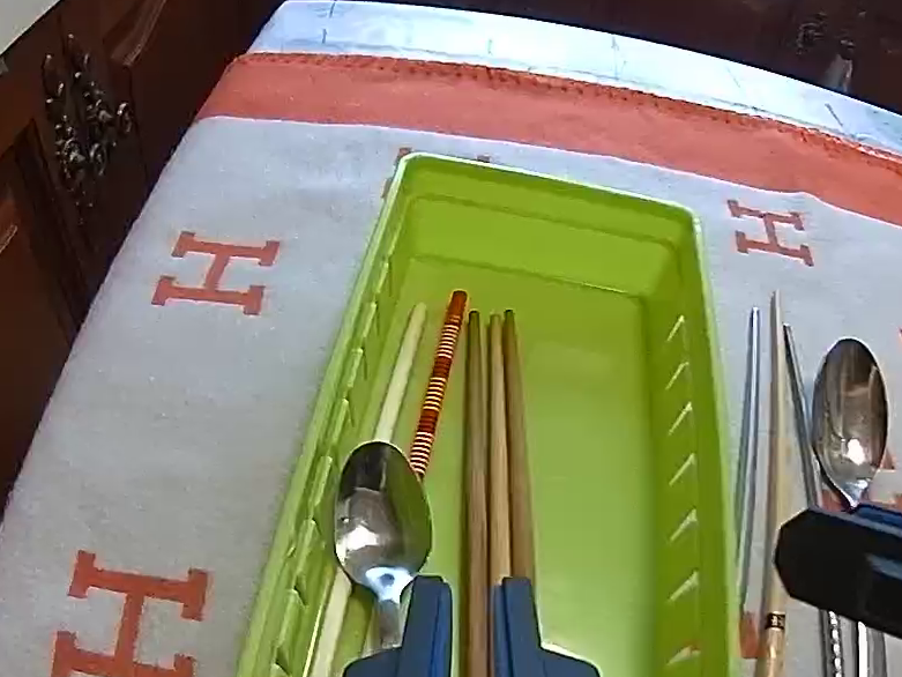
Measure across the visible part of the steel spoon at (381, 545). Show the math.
Physical span ≈ 2.8 cm
Opposite edges: (334, 545), (430, 545)
Span in pixels = 430 - 334 = 96 px
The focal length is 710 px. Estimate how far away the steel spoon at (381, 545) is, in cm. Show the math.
Distance = focal length × physical span / span in pixels = 710 × 2.8 / 96 = 20.7 cm
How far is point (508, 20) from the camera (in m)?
0.468
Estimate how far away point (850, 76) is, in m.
0.768
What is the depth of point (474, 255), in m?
0.290
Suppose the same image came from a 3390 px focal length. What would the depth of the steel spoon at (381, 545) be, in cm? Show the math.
Distance = focal length × physical span / span in pixels = 3390 × 2.8 / 96 = 98.9 cm
